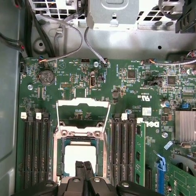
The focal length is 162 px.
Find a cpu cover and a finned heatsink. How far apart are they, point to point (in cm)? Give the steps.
Cpu cover: pixel (83, 101), depth ≈ 17.9 cm
Finned heatsink: pixel (189, 125), depth ≈ 21.8 cm
Offset in the image plane ≈ 15.1 cm
Depth offset = 21.8 - 17.9 = 3.9 cm
Distance = sqrt(offset in the image plane^2 + depth offset^2) = sqrt(15.1^2 + 3.9^2) = 15.6 cm
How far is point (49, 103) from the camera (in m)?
0.234
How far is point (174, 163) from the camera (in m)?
0.200
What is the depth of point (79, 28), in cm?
25.3
